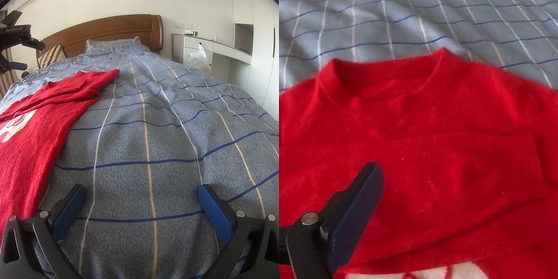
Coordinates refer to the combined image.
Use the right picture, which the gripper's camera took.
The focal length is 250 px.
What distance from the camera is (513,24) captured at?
35.4 cm

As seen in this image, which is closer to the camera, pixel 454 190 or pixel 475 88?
pixel 454 190

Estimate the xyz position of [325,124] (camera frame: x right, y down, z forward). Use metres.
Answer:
(-0.099, -0.012, 0.255)

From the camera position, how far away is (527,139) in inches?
9.68

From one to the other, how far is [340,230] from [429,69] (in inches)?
9.33

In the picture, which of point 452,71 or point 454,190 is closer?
point 454,190

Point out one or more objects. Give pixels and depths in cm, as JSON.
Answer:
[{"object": "small red sweater", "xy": [417, 144], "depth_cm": 24.3}]

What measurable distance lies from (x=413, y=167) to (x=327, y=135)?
95mm

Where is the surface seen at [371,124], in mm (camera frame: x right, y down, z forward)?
(-48, -14, 257)

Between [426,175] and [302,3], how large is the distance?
35.8 cm

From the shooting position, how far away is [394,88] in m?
0.28

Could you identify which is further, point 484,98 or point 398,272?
point 484,98

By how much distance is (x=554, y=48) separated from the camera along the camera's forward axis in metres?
0.32

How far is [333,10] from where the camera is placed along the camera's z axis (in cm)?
35.5

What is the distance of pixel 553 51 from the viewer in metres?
0.32

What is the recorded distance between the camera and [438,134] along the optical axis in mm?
248

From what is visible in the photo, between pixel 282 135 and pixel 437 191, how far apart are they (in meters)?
0.17

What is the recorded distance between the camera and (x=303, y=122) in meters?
0.26
